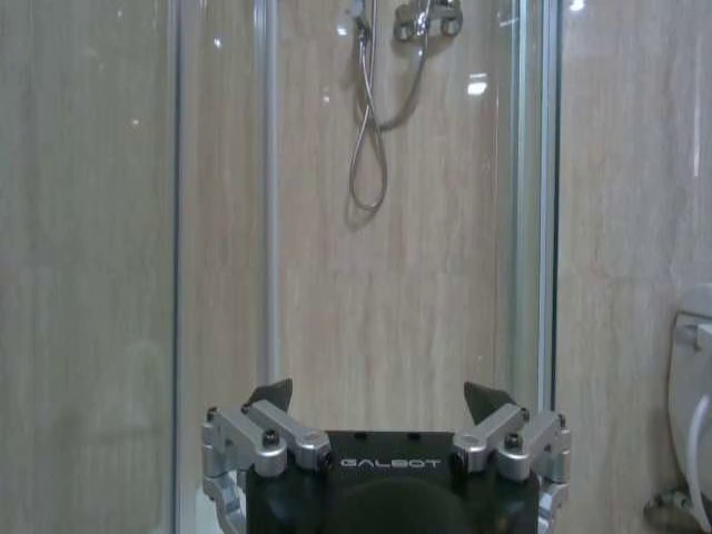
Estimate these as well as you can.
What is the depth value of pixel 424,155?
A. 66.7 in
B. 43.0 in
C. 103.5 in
B.
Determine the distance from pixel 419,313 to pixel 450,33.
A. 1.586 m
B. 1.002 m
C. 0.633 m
C.
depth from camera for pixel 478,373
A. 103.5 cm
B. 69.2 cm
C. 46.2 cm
A.
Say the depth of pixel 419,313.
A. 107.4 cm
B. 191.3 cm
A.
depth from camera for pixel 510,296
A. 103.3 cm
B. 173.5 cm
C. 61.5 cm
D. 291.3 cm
A.
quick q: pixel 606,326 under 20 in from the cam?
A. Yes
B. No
B.
